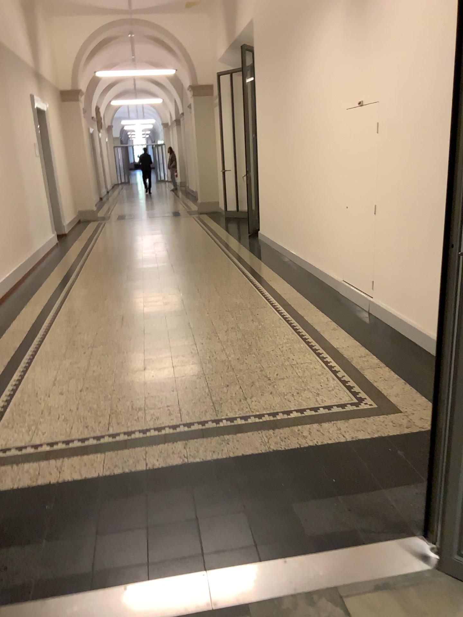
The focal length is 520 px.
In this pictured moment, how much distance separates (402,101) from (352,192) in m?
1.12

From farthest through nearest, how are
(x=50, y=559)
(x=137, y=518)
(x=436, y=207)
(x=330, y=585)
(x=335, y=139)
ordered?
(x=335, y=139) > (x=436, y=207) > (x=137, y=518) > (x=50, y=559) > (x=330, y=585)

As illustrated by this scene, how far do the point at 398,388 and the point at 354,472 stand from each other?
0.94m

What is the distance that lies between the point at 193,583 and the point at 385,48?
375 centimetres

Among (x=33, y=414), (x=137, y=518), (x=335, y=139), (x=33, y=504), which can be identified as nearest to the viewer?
(x=137, y=518)

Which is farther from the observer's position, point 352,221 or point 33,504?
point 352,221

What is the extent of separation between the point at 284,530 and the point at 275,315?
272 cm

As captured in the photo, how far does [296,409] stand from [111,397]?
1153 mm

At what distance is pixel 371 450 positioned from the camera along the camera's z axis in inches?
98.0

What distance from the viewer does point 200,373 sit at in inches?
138

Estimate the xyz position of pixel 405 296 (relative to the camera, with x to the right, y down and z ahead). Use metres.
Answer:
(1.32, -0.08, 3.95)

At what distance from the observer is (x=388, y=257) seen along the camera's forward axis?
4195 millimetres

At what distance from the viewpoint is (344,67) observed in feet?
15.0

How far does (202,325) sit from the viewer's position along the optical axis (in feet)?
14.7

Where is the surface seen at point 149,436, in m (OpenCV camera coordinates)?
(-0.44, 0.69, 2.73)

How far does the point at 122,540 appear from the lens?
1994 mm

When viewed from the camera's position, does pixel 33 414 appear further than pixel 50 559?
Yes

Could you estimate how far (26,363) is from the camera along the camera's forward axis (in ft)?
12.5

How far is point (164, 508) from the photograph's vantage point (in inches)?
85.0

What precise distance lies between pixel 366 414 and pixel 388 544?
3.24 ft

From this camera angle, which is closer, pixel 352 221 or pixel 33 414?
pixel 33 414

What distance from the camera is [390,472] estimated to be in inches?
91.0

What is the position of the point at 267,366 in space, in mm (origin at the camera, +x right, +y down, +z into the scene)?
(243, 412, 3559)
